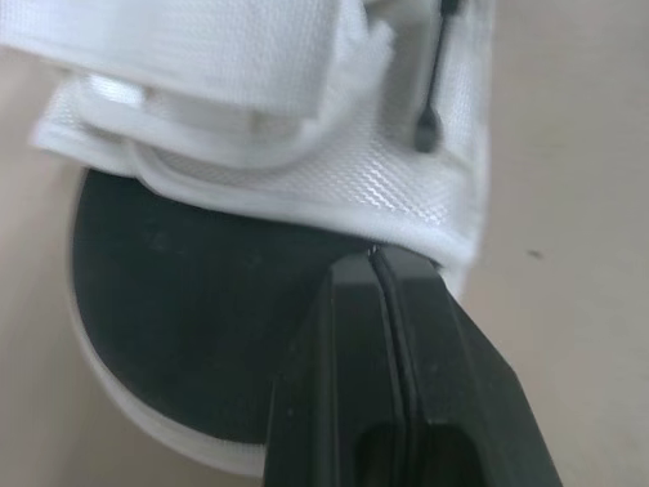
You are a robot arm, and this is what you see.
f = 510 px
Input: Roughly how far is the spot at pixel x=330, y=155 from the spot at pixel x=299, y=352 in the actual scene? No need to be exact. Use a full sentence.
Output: The actual distance between the spot at pixel x=330, y=155 and the spot at pixel x=299, y=352 is close to 5 cm.
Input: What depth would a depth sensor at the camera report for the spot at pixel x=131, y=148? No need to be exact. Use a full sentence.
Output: Seen from the camera, the spot at pixel x=131, y=148 lies at a depth of 11 cm.
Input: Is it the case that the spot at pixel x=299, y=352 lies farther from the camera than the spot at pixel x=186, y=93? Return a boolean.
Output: false
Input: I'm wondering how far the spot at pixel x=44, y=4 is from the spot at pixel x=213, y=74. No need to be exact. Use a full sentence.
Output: A string stretched from the spot at pixel x=213, y=74 to the spot at pixel x=44, y=4 would measure 5 cm.
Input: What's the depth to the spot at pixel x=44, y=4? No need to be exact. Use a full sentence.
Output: Relative to the camera, the spot at pixel x=44, y=4 sits at a depth of 11 cm.
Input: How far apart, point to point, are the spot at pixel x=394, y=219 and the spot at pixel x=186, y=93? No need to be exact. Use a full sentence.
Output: The spot at pixel x=394, y=219 and the spot at pixel x=186, y=93 are 5 cm apart.
